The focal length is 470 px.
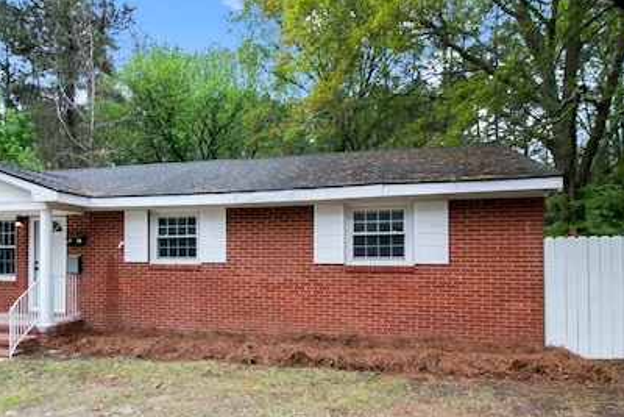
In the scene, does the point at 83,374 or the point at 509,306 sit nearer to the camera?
the point at 83,374

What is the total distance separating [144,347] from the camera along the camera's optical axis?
25.9 feet

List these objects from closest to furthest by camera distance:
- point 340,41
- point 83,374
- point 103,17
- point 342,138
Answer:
point 83,374
point 340,41
point 342,138
point 103,17

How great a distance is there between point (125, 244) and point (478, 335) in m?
7.02

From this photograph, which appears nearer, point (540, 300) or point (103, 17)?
point (540, 300)

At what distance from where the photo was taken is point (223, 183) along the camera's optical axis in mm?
9710

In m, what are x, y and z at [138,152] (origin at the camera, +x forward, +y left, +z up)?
(22.80, 8.71, 2.80)

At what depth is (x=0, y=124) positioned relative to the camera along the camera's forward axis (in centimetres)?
1949

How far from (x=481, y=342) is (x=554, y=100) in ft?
27.5

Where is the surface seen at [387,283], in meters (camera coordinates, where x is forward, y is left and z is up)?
(8.72, -1.33, -1.38)

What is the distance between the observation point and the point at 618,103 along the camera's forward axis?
15096mm

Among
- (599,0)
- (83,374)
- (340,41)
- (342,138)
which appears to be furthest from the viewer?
(342,138)

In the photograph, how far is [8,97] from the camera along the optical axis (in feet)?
83.6

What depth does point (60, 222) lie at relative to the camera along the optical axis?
9.89m

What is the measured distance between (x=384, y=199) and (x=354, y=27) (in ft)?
11.9

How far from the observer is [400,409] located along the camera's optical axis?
210 inches

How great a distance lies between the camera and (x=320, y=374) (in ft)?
22.5

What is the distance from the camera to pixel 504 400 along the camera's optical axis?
5.82 metres

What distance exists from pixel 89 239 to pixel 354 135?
44.7 feet

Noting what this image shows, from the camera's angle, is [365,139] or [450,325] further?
[365,139]

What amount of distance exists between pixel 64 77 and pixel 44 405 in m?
22.5

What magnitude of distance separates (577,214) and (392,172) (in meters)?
8.90

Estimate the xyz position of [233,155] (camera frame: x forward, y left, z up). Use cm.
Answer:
(2351, 402, 261)
